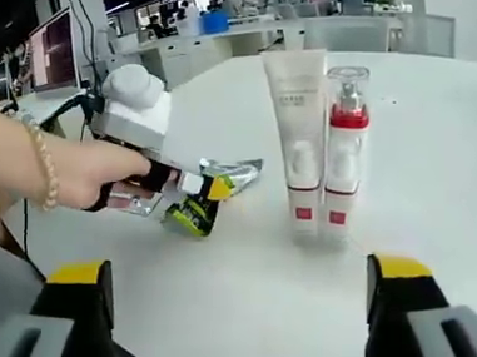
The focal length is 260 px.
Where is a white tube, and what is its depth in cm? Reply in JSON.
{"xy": [296, 74], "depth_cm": 23.0}
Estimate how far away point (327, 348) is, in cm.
15.7
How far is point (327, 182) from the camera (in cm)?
21.2
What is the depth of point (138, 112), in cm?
22.8
